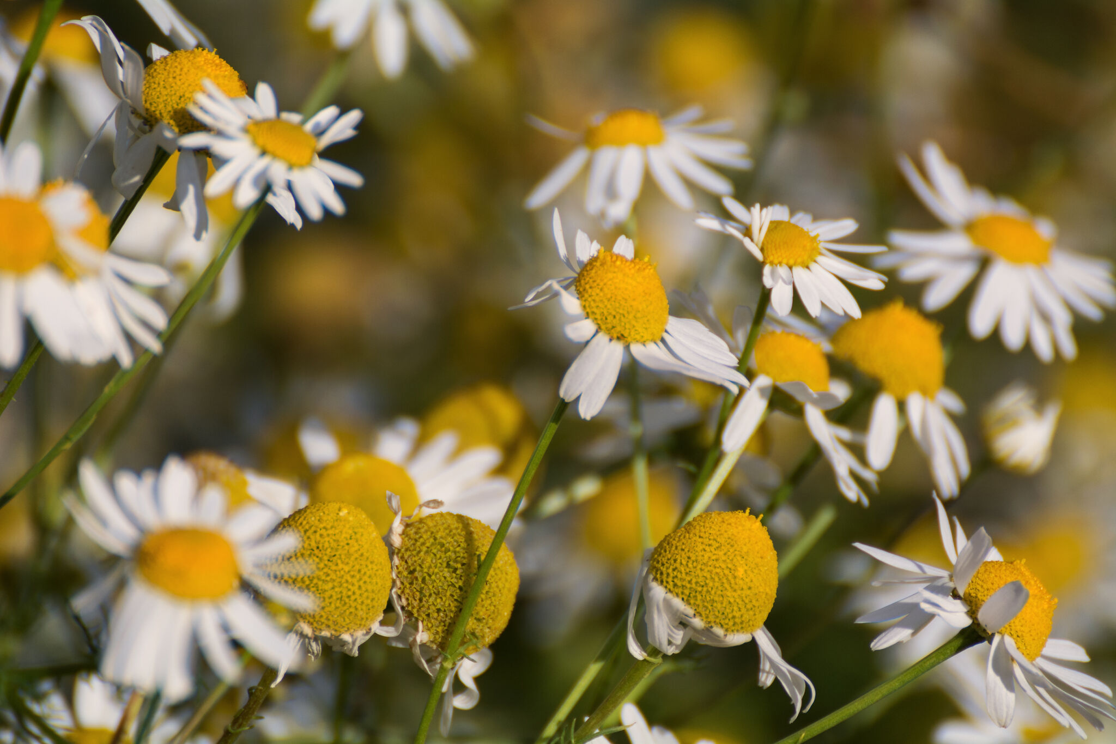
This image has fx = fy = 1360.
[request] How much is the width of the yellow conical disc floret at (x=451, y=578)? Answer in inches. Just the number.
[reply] 0.3
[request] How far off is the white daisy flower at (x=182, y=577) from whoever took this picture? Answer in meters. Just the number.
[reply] 0.081
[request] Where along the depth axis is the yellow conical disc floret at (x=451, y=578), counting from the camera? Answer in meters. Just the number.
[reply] 0.096
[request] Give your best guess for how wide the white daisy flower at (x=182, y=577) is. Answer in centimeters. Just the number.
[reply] 1.6
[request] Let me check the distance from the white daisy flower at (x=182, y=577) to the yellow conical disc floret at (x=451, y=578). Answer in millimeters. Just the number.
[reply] 22
